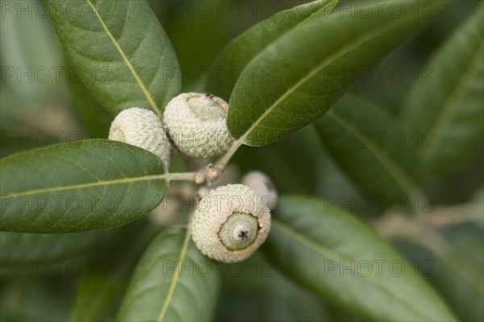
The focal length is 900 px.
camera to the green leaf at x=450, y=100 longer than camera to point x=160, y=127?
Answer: Yes.
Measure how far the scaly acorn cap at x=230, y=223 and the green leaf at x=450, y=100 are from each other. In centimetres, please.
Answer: ~7.2cm
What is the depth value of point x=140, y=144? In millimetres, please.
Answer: It's about 156mm away.
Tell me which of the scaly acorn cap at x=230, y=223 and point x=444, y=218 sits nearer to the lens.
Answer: The scaly acorn cap at x=230, y=223 is closer.
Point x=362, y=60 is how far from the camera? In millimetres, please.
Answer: About 139mm.
